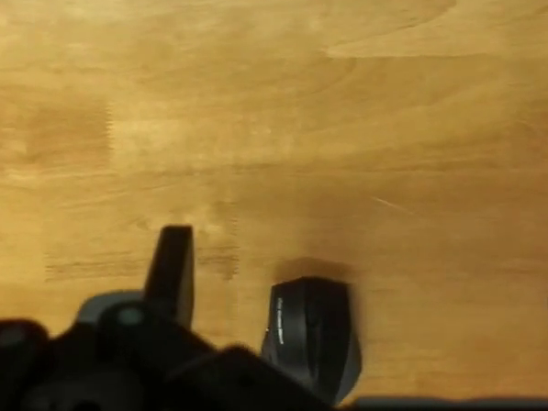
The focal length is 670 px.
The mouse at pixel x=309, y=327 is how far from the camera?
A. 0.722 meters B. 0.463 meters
B

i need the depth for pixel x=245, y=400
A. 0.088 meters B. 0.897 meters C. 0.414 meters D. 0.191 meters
A

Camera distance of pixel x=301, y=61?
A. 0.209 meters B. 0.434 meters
B

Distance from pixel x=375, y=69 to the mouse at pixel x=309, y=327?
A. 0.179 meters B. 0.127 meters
A

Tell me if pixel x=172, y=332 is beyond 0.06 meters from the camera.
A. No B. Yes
B

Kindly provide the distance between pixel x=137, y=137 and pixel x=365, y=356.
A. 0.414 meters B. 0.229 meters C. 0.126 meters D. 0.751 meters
B

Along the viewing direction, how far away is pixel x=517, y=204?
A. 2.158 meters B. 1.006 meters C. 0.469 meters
C

